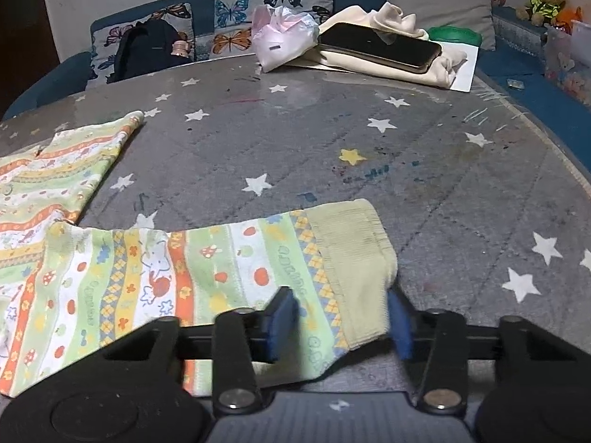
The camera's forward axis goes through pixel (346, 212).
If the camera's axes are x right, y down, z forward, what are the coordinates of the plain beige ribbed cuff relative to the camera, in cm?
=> (0.9, 2.4, 17.9)
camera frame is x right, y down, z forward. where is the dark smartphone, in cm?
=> (5.3, -21.9, 42.0)
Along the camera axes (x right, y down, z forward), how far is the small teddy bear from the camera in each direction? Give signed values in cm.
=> (104.4, -103.9, 127.0)
